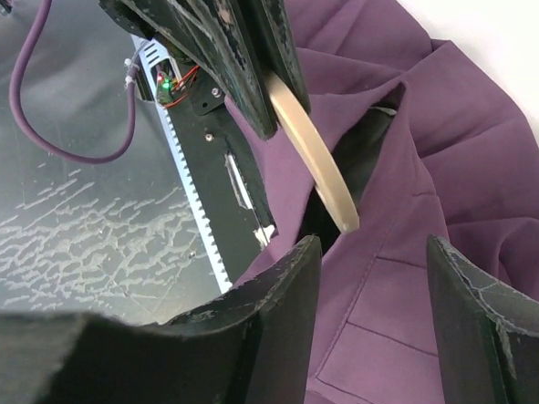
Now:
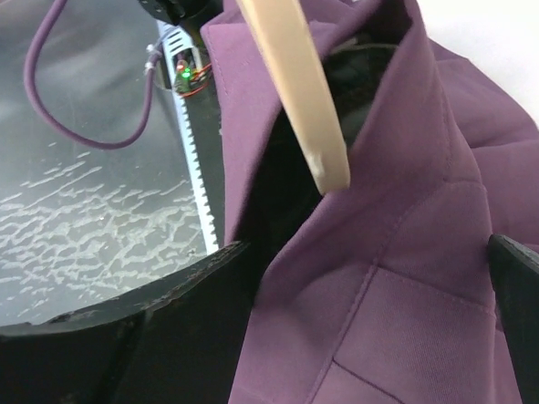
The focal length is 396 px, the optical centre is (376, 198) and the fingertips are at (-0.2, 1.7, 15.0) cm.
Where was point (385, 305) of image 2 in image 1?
[380, 280]
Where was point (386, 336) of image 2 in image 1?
[381, 300]
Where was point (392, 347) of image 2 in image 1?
[386, 306]
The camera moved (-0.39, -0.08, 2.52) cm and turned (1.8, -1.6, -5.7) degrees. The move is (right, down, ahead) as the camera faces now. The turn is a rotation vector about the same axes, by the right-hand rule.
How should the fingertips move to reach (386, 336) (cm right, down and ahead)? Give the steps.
Match in image 1: (381, 300)
Lens distortion: small
Without the rotation = (381, 300) rotated by (-1.8, 1.6, 5.7) degrees = (381, 314)
Shift in y = 314 - 336 = -22 px
Pixels from centre = 314 - 198 = 116 px
Depth = (focal length * move down - pixels from centre * move ahead) / shift = (396 * (-0.08) - 116 * 2.52) / (-22) = (-31.68 - 292.32) / (-22) = -324 / (-22) = 14.7 cm
Right of the camera = (x - centre x) * depth / focal length = (386 - 376) * 14.7 / 396 = 0.4 cm
Down from the camera = (y - centre y) * depth / focal length = (336 - 198) * 14.7 / 396 = 5.1 cm
Offset = (right, down, depth) - fingertips = (0.4, 5.1, 14.7) - (-0.2, 1.7, 15.0) = (0.6, 3.4, -0.3) cm
Would closing now pinch that exact spot? no
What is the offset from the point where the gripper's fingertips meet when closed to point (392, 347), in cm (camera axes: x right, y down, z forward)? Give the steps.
Match in image 1: (386, 306)
Lens distortion: small
Without the rotation = (386, 306) rotated by (-1.8, 1.6, 5.7) degrees = (386, 321)
Shift in y = 321 - 347 = -26 px
Pixels from centre = 321 - 198 = 123 px
Depth = (focal length * move down - pixels from centre * move ahead) / shift = (396 * (-0.08) - 123 * 2.52) / (-26) = (-31.68 - 309.96) / (-26) = -341.64 / (-26) = 13.1 cm
Right of the camera = (x - centre x) * depth / focal length = (392 - 376) * 13.1 / 396 = 0.5 cm
Down from the camera = (y - centre y) * depth / focal length = (347 - 198) * 13.1 / 396 = 4.9 cm
Offset = (right, down, depth) - fingertips = (0.5, 4.9, 13.1) - (-0.2, 1.7, 15.0) = (0.7, 3.2, -1.9) cm
Would closing now pinch that exact spot? maybe
